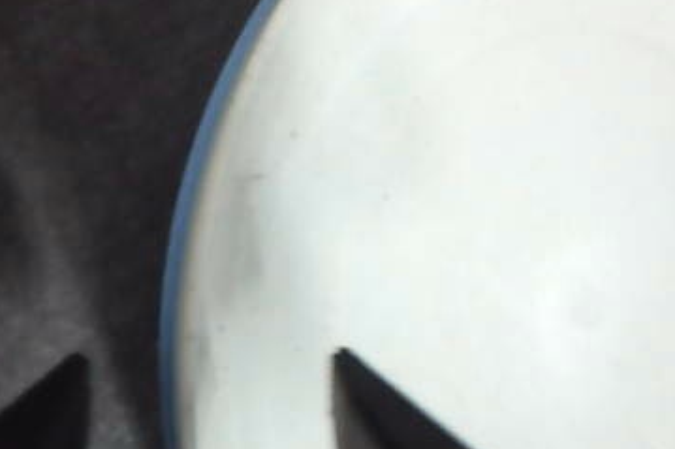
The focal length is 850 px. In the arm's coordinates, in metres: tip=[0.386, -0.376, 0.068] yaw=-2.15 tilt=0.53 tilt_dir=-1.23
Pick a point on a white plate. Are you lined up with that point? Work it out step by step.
White plate: pixel (497, 162)
Going straight down, the gripper lands at: (192, 363)
Gap right in the picture ≈ 0.069 m
Gap up in the picture ≈ 0.033 m
Picture right, in the arm's axes = (cos(yaw), sin(yaw)) = (cos(-2.15), sin(-2.15)) = (-0.547, -0.837)
Picture up, in the arm's axes = (-sin(yaw), cos(yaw)) = (0.837, -0.547)
Move = gap right · picture right + gap up · picture up = 0.069 · (-0.547, -0.837) + 0.033 · (0.837, -0.547) = (-0.010, -0.076) m
Target = tip + move = (0.386, -0.376) + (-0.010, -0.076) = (0.376, -0.452) m
Length of the move = √((-0.010)² + (-0.076)²) = 0.077 m
Lined up (within 0.02 m)? 0.077 ≥ 0.02, so no
